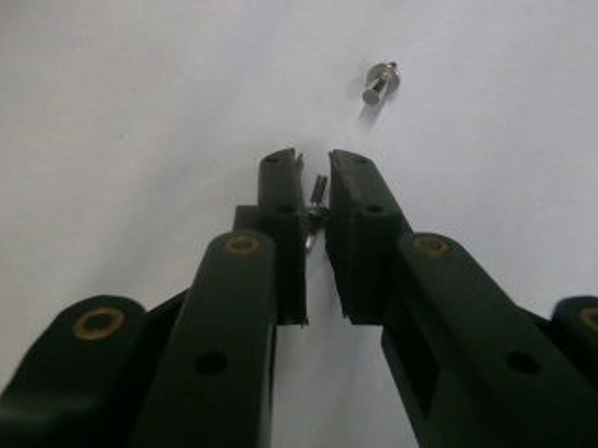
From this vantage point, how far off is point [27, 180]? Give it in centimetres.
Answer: 10.4
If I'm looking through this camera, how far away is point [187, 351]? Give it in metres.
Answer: 0.055
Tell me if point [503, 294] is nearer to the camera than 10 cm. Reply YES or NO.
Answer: YES
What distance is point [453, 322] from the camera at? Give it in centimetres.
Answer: 6.1
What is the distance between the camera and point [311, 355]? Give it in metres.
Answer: 0.108
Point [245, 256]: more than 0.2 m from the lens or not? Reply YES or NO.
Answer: NO
